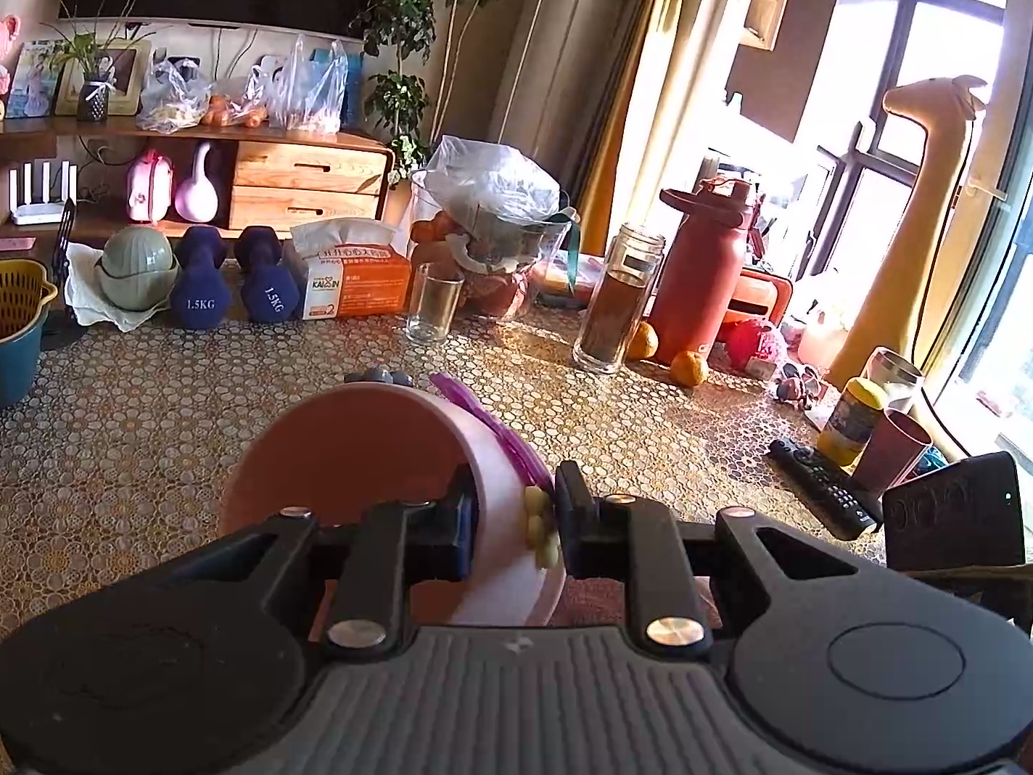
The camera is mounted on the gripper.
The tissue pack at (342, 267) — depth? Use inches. around 21.9 inches
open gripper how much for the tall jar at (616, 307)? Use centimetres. around 6.1 centimetres
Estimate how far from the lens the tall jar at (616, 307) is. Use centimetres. around 61.7 centimetres
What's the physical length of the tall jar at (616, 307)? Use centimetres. around 17.9 centimetres
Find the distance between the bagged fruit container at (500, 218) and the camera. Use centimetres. around 61.8 centimetres
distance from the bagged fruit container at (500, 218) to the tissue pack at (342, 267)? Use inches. around 7.4 inches
